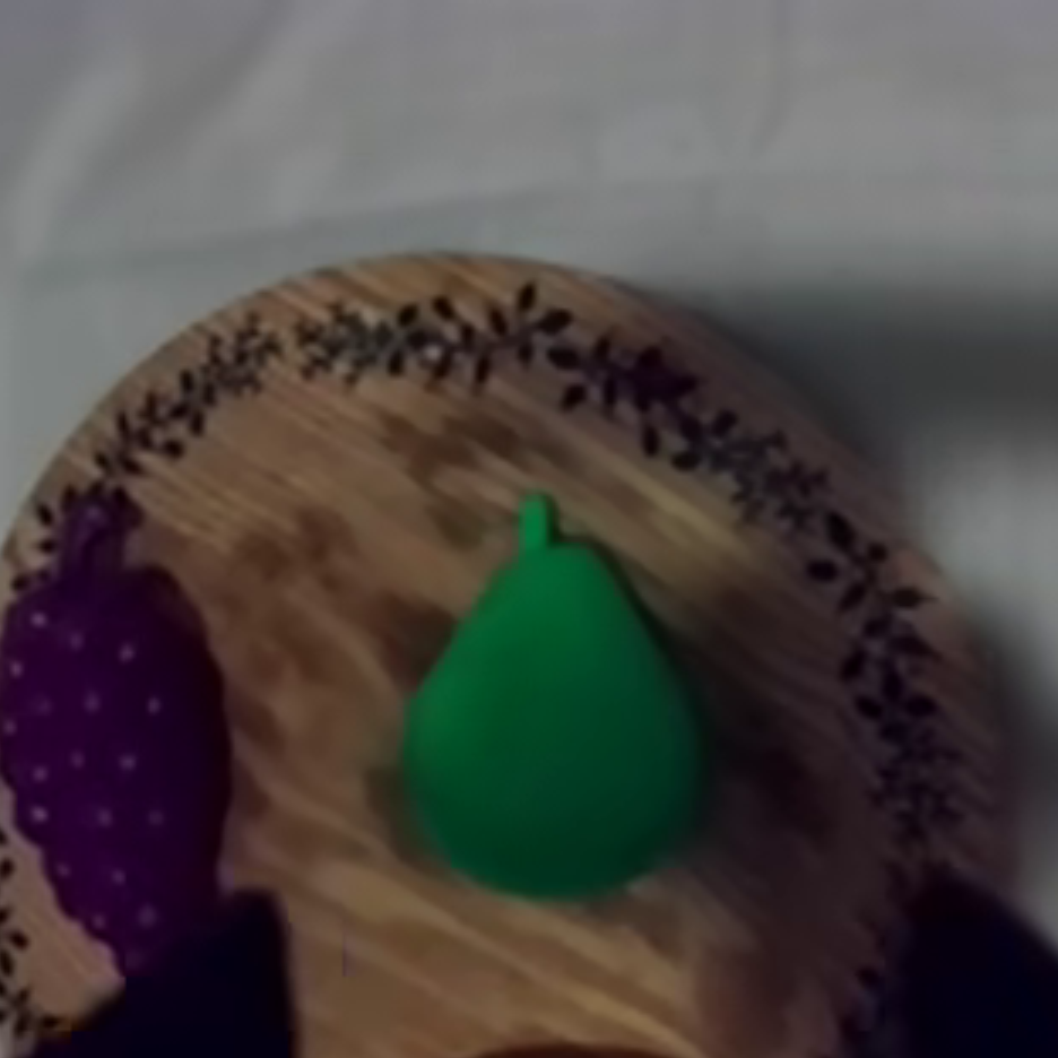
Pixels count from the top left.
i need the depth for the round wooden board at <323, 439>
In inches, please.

approximately 13.1 inches

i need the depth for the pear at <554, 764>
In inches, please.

approximately 10.7 inches

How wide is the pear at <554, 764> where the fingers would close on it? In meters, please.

approximately 0.063 meters

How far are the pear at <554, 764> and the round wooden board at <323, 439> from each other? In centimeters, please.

approximately 11.7 centimeters

